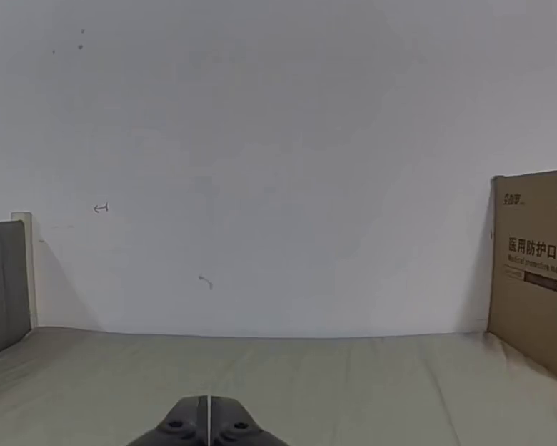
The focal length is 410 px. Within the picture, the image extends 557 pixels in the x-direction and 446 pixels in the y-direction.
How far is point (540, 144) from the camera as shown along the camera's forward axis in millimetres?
1219

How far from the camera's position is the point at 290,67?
3.887ft

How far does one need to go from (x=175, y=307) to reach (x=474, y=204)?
0.999 meters

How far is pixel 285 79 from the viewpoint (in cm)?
118.5

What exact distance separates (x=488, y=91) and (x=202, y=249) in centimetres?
106.5

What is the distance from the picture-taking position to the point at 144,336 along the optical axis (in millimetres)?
1159

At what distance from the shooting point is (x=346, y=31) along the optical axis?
3.887ft

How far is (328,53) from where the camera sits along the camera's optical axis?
3.893 ft

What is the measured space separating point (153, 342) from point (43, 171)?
663mm

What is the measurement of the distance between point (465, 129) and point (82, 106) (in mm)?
1229

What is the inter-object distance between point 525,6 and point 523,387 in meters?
1.261

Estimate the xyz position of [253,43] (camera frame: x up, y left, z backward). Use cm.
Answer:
(55.3, 6.6, -117.7)

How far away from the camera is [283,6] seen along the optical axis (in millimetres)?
1174

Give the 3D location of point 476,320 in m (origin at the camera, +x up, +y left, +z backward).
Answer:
(-0.316, -0.666, -1.239)

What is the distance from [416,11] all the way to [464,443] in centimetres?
122.0

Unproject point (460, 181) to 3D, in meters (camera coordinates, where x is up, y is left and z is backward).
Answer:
(0.130, -0.581, -1.218)

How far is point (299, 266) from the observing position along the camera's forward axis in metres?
1.210

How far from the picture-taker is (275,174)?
1197 mm
